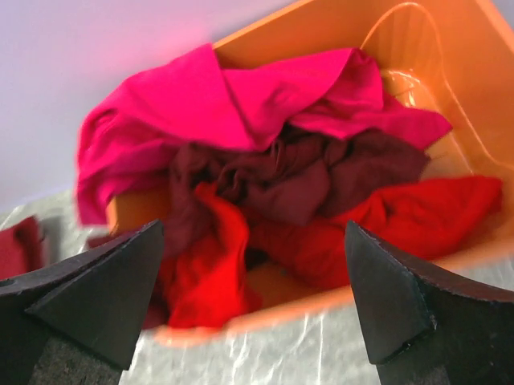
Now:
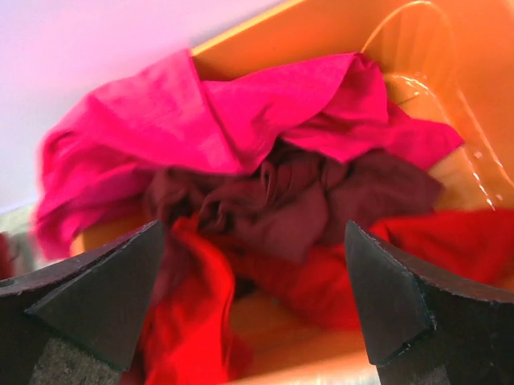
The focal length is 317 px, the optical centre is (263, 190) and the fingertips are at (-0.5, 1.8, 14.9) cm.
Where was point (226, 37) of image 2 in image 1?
[243, 33]
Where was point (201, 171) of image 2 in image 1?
[220, 146]
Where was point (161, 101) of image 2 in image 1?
[187, 86]
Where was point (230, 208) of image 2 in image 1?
[244, 176]
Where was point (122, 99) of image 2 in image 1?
[154, 85]
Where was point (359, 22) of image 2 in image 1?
[357, 22]
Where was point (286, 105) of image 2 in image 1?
[293, 90]
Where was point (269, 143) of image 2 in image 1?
[279, 125]
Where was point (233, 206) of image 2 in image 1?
[247, 174]
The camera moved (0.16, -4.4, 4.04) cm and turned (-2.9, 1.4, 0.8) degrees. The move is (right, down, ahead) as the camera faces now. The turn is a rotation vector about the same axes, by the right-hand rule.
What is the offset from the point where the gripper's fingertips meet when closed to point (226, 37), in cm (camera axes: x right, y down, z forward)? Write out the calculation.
Match in image 1: (243, 33)
Lens distortion: small
With the camera's turn undone = (243, 33) rotated by (2.9, -1.4, -0.8) degrees = (232, 13)
Shift in y = 13 - 37 = -24 px
Pixels from centre = 13 - 190 = -177 px
Depth = (focal length * move down - pixels from centre * move ahead) / shift = (317 * (-4.4) - (-177) * 4.04) / (-24) = (-1394.8 - (-715.08)) / (-24) = -679.72 / (-24) = 28.3 cm
Right of the camera = (x - centre x) * depth / focal length = (226 - 263) * 28.3 / 317 = -3.3 cm
Down from the camera = (y - centre y) * depth / focal length = (37 - 190) * 28.3 / 317 = -13.7 cm
Offset = (right, down, depth) - fingertips = (-3.3, -13.7, 28.3) - (-0.5, 1.8, 14.9) = (-2.8, -15.5, 13.4) cm
Between the fingers? no
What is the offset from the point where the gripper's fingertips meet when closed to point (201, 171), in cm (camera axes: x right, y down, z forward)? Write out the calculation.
Match in image 1: (220, 146)
Lens distortion: small
With the camera's turn undone = (220, 146) rotated by (2.9, -1.4, -0.8) degrees = (211, 130)
Shift in y = 130 - 171 = -41 px
Pixels from centre = 130 - 190 = -60 px
Depth = (focal length * move down - pixels from centre * move ahead) / shift = (317 * (-4.4) - (-60) * 4.04) / (-41) = (-1394.8 - (-242.4)) / (-41) = -1152.4 / (-41) = 28.1 cm
Right of the camera = (x - centre x) * depth / focal length = (201 - 263) * 28.1 / 317 = -5.5 cm
Down from the camera = (y - centre y) * depth / focal length = (171 - 190) * 28.1 / 317 = -1.7 cm
Offset = (right, down, depth) - fingertips = (-5.5, -1.7, 28.1) - (-0.5, 1.8, 14.9) = (-5.0, -3.5, 13.2) cm
Between the fingers? no
